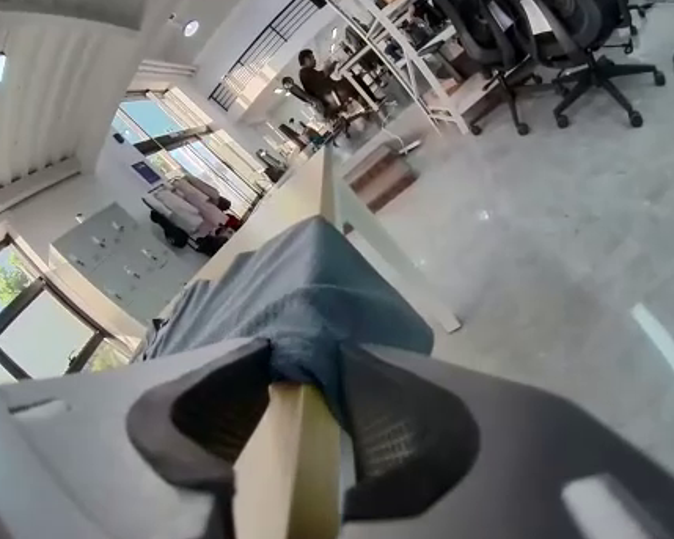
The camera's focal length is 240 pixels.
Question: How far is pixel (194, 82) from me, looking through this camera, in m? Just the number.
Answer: 4.575

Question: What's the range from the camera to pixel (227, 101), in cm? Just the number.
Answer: 495.9

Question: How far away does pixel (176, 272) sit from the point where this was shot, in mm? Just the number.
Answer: 2190

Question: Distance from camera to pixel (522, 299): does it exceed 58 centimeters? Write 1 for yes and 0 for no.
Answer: 1

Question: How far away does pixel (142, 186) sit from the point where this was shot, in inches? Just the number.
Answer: 102.8

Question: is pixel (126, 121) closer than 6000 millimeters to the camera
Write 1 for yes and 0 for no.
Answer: 1

